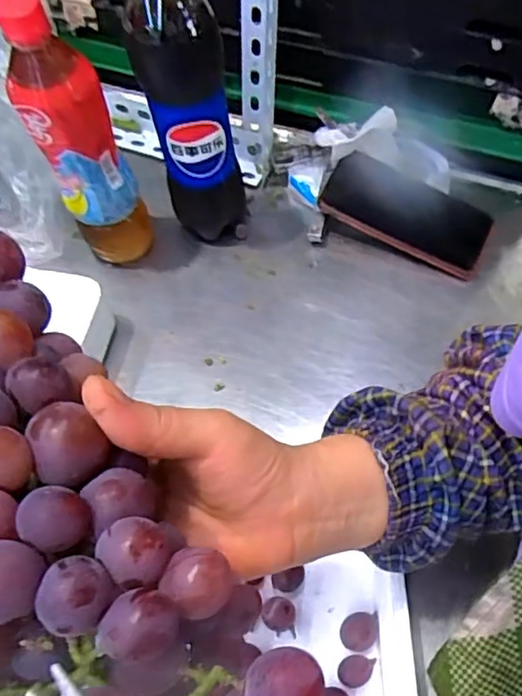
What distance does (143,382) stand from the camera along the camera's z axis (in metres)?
0.55

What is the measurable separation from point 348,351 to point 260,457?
30.3cm

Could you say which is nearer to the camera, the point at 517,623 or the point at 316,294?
the point at 517,623

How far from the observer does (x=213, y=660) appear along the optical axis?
223 millimetres

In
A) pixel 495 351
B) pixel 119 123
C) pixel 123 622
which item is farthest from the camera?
pixel 119 123

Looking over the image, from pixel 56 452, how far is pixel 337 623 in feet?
0.90

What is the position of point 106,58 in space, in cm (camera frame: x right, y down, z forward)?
(-15.3, -28.8, 71.6)

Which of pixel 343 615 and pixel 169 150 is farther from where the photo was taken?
pixel 169 150

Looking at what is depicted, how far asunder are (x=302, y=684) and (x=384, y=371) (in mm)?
373

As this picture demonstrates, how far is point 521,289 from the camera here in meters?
0.57

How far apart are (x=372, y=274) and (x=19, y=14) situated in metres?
0.33

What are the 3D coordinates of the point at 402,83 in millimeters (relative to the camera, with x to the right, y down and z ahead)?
(139, -242, 609)

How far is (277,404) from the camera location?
1.720ft

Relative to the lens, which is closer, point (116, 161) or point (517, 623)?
point (517, 623)

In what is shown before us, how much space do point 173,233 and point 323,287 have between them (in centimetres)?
16.2

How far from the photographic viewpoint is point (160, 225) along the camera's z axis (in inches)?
25.31

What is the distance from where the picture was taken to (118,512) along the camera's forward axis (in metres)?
0.21

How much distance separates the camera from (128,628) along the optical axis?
179mm

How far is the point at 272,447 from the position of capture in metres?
0.26

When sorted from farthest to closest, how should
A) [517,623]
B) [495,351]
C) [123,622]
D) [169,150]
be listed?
[169,150] → [495,351] → [517,623] → [123,622]

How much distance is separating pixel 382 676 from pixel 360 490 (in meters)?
0.19

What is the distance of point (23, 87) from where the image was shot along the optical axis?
0.47 m

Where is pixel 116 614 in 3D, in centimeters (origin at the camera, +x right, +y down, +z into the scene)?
(-4.6, 8.5, 18.3)
